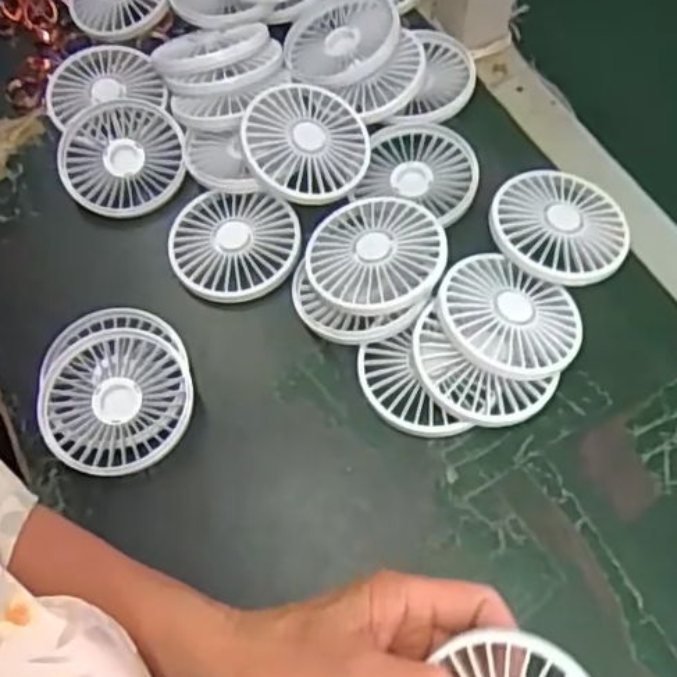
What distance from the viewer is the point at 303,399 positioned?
481 mm

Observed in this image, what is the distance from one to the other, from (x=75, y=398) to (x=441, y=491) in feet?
0.73

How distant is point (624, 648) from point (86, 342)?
0.35 metres

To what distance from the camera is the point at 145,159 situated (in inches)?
21.93

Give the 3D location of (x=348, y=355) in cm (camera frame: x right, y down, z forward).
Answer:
(0.6, 1.0, 48.8)

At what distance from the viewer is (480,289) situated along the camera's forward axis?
1.542 ft

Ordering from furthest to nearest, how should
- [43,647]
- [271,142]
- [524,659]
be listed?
[271,142] → [524,659] → [43,647]

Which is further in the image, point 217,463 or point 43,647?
point 217,463

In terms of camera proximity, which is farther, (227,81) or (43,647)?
(227,81)

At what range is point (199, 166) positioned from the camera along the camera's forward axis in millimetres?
532

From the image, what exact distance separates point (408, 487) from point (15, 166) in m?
0.37

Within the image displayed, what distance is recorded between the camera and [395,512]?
449mm

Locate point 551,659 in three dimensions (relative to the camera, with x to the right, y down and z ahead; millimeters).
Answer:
(89, 134, 329)

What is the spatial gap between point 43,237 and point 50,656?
0.36 m

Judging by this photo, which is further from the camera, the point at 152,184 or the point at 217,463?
the point at 152,184

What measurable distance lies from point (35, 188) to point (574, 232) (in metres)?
0.38

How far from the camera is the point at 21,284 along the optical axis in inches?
20.95

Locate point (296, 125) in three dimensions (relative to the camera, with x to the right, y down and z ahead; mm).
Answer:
(-28, -141, 516)

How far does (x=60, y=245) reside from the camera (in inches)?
21.52

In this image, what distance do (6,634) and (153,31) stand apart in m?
0.49

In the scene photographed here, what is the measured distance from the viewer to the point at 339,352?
490 millimetres

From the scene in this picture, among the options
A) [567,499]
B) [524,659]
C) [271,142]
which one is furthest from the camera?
[271,142]

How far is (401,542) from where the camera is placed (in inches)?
17.34
